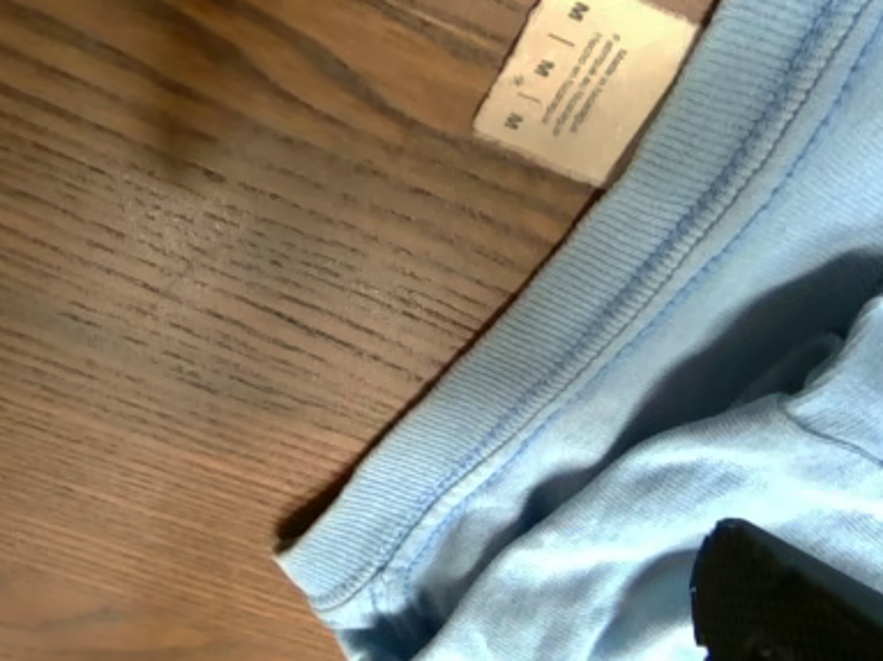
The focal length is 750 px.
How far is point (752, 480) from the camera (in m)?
0.147
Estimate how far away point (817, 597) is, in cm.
7.2
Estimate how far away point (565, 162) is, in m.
0.116
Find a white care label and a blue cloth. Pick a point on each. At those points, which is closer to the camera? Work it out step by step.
White care label: pixel (602, 47), depth ≈ 10.6 cm
Blue cloth: pixel (782, 358), depth ≈ 13.4 cm
Compare the depths: 10.6 < 13.4
Answer: white care label
